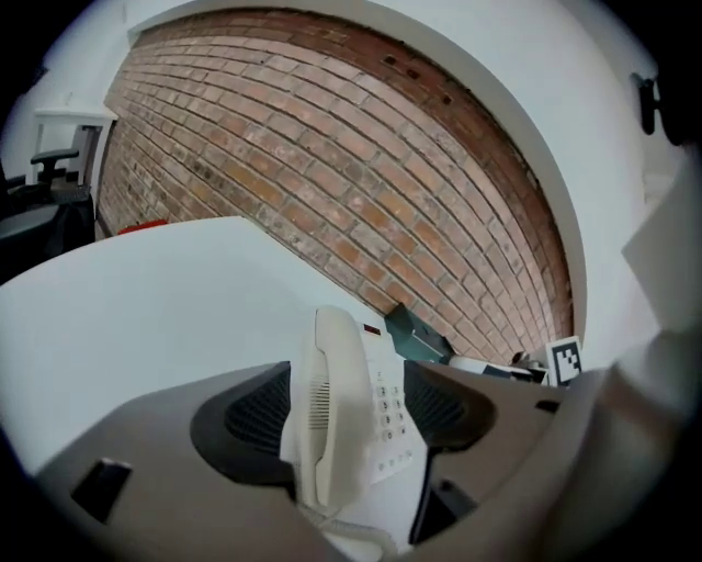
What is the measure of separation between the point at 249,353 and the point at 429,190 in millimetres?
519

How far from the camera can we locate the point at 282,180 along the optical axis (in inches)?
15.15

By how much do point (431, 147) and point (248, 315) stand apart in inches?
22.06

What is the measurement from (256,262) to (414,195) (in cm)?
41.6

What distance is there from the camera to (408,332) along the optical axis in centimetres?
38.6

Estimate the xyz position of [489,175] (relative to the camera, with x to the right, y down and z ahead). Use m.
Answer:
(0.404, -0.308, 0.349)

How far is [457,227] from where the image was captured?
1.357ft

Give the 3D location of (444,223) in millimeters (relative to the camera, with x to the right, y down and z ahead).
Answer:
(261, -159, 411)

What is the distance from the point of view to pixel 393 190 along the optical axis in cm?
38.8

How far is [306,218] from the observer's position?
0.42m

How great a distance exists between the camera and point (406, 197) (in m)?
0.39

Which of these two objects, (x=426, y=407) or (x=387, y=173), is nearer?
(x=426, y=407)

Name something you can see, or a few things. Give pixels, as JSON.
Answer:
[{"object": "telephone", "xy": [329, 416]}]

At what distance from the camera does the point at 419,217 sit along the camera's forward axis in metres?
0.41

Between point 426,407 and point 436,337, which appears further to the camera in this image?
point 436,337

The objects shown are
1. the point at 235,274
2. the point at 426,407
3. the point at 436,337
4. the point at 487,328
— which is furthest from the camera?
the point at 487,328

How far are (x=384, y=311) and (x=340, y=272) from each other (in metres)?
0.19

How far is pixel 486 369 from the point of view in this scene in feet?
0.45
